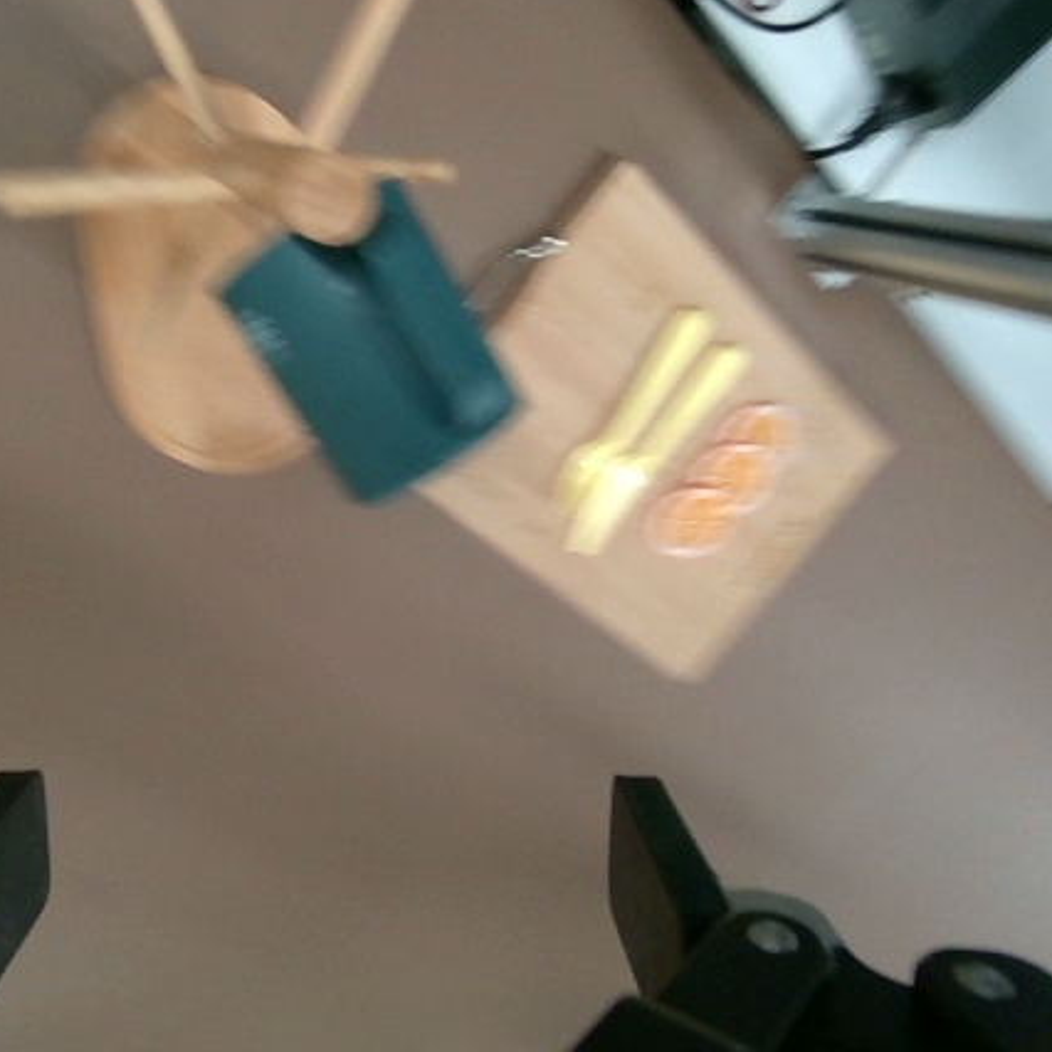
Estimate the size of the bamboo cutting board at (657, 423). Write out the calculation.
Physical size ≈ 24.1 cm
Edge pixels: (534, 574), (758, 301)
Apparent size = √((758 − 534)² + (574 − 301)²) = 353 px
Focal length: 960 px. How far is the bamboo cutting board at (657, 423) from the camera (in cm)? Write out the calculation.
Distance = focal length × physical size ÷ apparent size = 960 × 24.1 ÷ 353 = 65.5 cm
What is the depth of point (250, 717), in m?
0.652
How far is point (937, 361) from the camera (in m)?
0.738
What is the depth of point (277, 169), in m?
0.269
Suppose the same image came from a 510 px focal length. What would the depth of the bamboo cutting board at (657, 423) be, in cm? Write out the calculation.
Distance = focal length × physical size ÷ apparent size = 510 × 24.1 ÷ 353 = 34.8 cm
